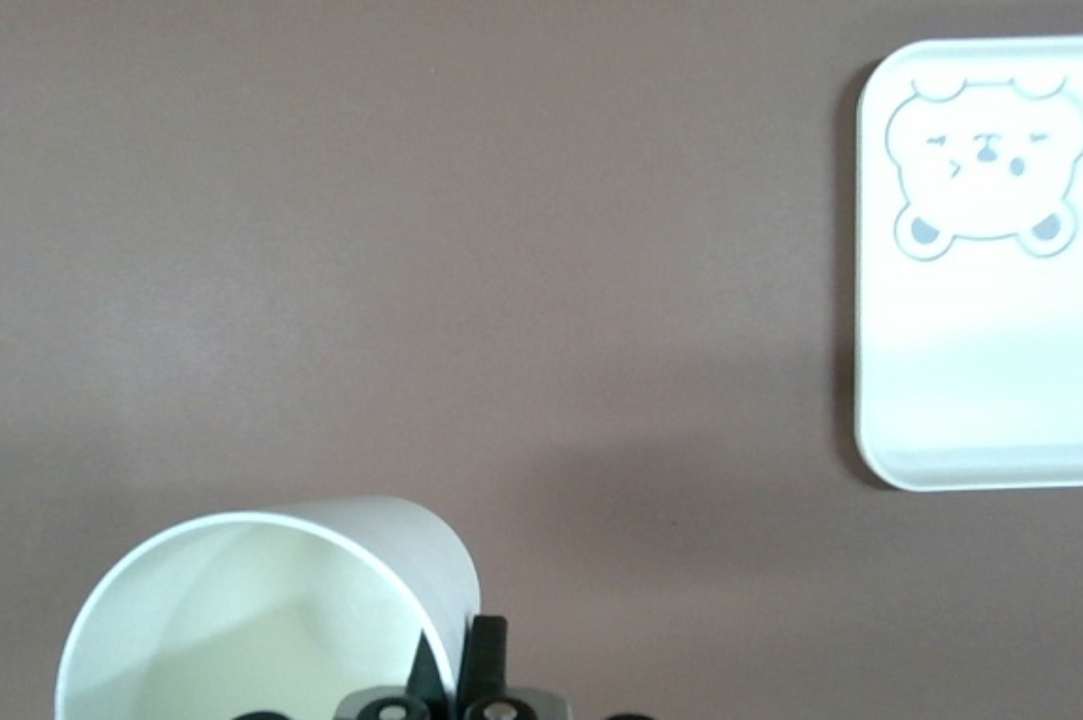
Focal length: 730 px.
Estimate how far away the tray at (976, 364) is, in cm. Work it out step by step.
Real size: about 22.4 cm
Opposite edges: (980, 40), (980, 489)
Apparent size = 489 - 40 = 449 px
Distance from the camera = focal length * real size / apparent size = 730 * 22.4 / 449 = 36.4 cm
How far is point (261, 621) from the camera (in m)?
0.191
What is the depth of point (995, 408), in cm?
37.5
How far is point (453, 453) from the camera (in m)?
0.379
